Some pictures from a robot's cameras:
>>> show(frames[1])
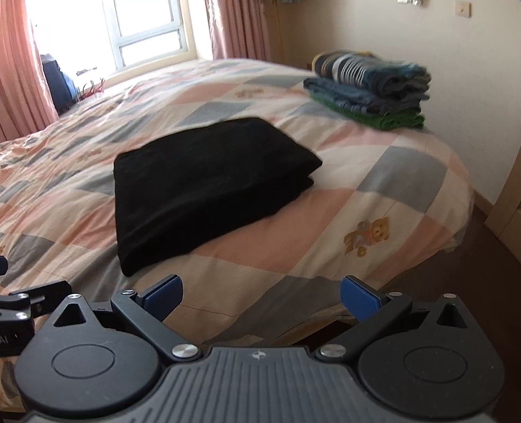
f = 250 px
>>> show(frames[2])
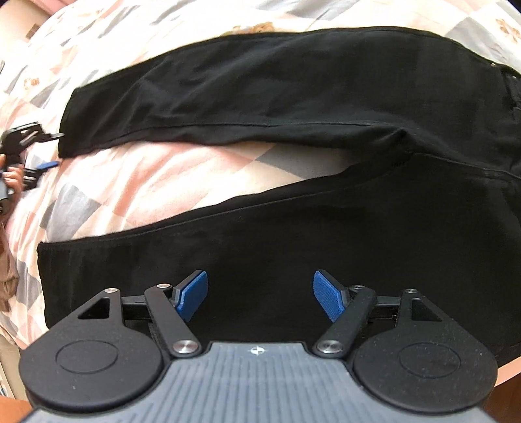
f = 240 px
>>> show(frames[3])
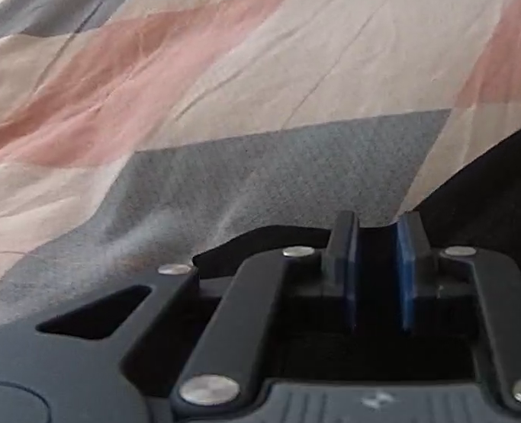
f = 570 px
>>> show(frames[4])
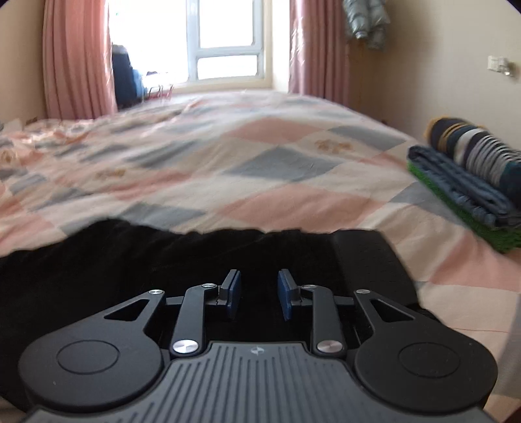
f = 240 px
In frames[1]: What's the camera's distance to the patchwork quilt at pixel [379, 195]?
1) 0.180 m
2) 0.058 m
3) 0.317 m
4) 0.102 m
3
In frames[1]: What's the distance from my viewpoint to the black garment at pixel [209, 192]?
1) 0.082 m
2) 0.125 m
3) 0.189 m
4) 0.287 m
4
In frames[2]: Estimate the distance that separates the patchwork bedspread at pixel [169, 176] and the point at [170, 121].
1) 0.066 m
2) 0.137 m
1
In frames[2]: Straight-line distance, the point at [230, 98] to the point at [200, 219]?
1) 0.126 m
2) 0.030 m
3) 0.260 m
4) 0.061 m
1
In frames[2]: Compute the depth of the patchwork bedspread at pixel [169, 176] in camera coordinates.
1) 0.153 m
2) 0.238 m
2
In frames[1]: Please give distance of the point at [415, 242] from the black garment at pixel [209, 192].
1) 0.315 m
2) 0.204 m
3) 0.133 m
1
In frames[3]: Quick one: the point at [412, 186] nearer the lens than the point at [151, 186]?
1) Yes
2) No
1
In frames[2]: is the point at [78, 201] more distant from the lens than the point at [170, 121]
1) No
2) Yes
2
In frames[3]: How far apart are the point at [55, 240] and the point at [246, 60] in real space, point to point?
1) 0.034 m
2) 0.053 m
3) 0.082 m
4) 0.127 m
4
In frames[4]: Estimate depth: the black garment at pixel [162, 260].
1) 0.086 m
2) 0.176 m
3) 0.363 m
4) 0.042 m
2
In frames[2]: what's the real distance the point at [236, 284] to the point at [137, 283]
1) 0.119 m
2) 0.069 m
1
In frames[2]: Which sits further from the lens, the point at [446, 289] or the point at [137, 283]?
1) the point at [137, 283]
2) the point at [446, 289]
1
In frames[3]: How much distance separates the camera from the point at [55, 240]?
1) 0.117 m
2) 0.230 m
2
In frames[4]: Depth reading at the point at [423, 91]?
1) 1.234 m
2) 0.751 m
1
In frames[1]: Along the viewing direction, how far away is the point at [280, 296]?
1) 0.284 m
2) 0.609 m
1
